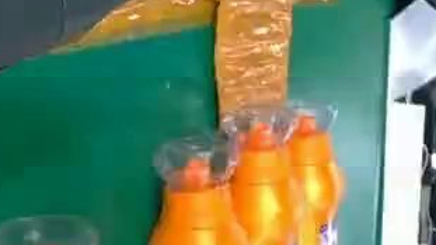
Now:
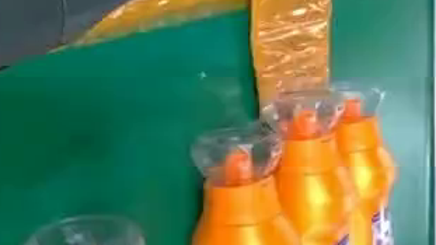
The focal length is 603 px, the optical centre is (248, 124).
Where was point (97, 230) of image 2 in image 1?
[56, 228]
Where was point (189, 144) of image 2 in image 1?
[152, 151]
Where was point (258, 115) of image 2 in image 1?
[218, 126]
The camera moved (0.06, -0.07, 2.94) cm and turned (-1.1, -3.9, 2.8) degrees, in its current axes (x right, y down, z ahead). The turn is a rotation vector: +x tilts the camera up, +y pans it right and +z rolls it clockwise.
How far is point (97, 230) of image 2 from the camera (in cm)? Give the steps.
Same point in image 1: (56, 228)
Lens distortion: small
Without the rotation = (56, 228) rotated by (1.1, 3.9, -2.8) degrees = (106, 222)
Disparity in x = 106 - 97 = 9 px, too small to triangulate
Estimated depth ≈ 31.7 cm
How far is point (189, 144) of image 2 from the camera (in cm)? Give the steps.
Same point in image 1: (152, 151)
Lens distortion: small
Without the rotation = (152, 151) rotated by (1.1, 3.9, -2.8) degrees = (195, 143)
Disparity in x = 195 - 189 = 6 px, too small to triangulate
Estimated depth ≈ 41.3 cm
